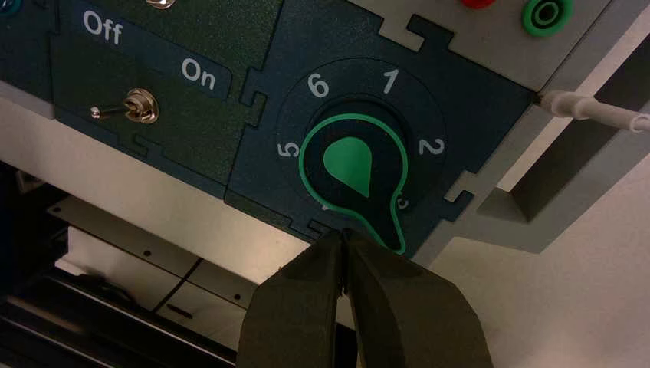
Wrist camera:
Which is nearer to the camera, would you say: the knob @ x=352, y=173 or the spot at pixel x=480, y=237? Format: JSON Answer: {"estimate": "knob @ x=352, y=173"}
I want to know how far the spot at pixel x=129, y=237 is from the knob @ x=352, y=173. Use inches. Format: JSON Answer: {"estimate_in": 18.7}
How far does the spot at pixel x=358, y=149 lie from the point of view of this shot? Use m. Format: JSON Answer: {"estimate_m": 0.119}
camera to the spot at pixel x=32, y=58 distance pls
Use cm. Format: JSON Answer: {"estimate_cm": 15.4}
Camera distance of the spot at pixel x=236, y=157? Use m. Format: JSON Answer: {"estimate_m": 0.155}
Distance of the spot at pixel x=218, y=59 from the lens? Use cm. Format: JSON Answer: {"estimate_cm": 13.5}
